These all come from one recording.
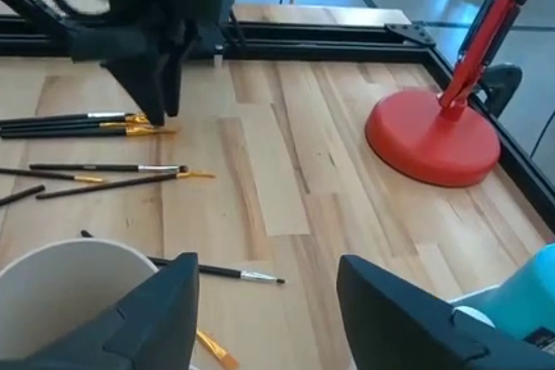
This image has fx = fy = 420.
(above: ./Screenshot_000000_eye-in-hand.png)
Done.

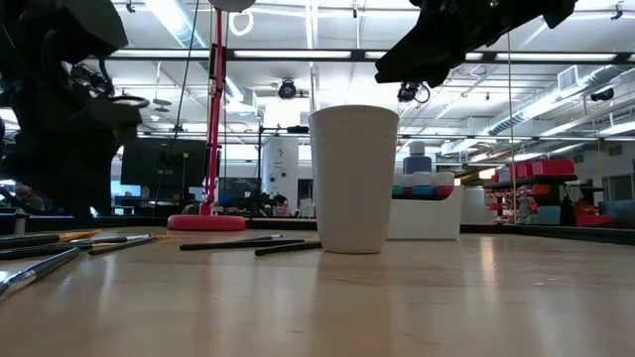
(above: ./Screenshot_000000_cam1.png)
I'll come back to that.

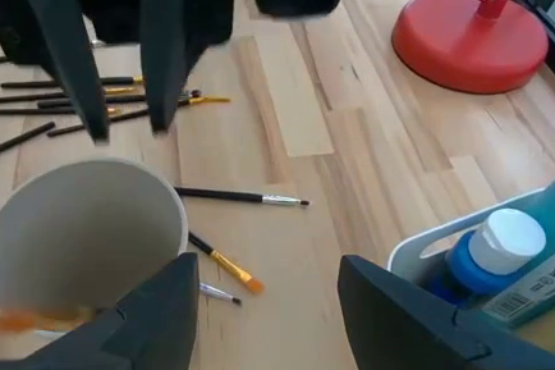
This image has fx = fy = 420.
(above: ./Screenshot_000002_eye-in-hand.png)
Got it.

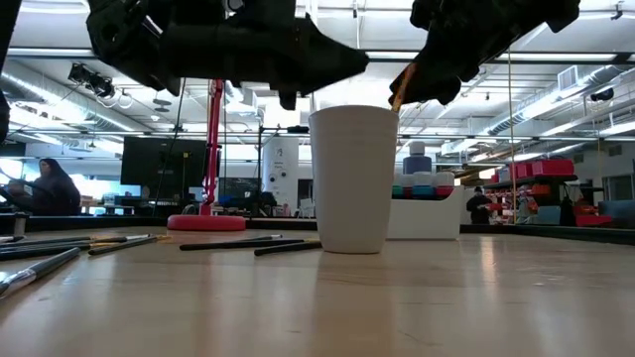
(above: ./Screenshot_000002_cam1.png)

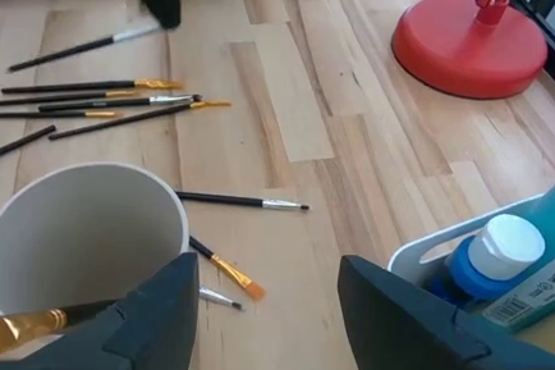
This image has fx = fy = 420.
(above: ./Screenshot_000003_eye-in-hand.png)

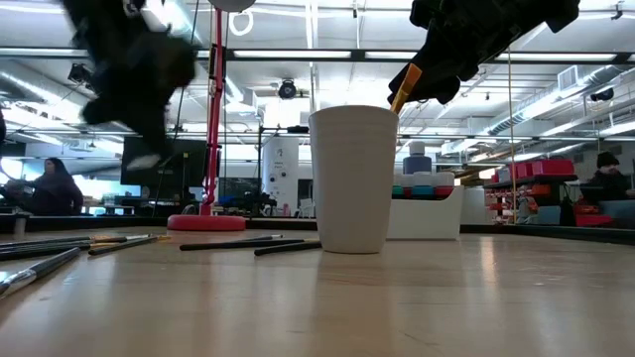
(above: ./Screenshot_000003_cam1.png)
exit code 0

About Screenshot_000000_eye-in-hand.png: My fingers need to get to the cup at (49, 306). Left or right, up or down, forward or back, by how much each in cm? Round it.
11 left / 6 down / 9 forward
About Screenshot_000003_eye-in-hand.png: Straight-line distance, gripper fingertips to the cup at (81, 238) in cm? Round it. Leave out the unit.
14
